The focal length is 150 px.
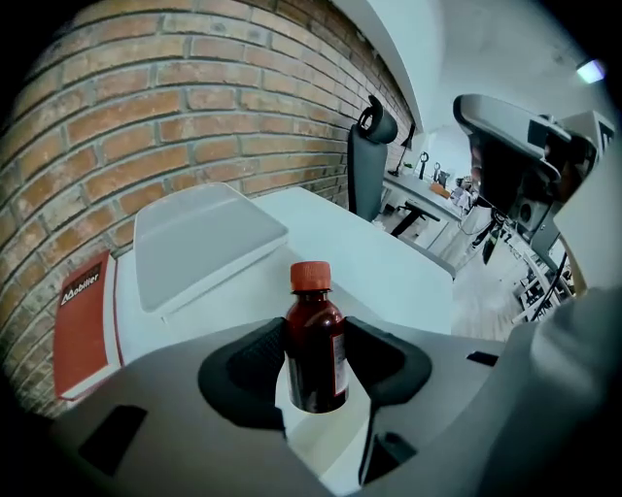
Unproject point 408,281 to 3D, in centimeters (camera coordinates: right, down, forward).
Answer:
(20.2, 7.1, 26.9)

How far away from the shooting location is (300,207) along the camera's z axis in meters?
0.414

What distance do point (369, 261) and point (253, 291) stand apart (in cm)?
23.2

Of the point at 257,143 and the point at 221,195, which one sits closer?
the point at 221,195

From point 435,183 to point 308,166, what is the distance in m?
1.560

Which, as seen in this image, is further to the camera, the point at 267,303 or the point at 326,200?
the point at 326,200

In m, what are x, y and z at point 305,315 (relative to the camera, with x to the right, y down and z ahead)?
(-0.004, 0.049, 0.099)

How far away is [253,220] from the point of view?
20.9cm

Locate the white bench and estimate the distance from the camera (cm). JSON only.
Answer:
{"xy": [389, 264], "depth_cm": 29.9}

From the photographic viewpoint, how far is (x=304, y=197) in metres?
0.466

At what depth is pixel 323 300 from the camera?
0.105m

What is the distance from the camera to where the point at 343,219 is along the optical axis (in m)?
0.402

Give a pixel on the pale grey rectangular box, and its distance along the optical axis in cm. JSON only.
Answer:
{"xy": [203, 243], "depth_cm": 16.2}

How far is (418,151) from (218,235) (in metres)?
2.649

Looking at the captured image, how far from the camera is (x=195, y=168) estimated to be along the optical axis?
0.825 ft

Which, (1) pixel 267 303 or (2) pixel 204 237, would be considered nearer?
(2) pixel 204 237

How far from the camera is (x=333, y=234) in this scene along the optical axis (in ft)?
1.130

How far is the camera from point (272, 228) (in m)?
0.207

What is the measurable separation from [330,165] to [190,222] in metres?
0.625

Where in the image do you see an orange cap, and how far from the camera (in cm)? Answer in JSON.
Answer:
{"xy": [311, 277], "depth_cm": 10.4}
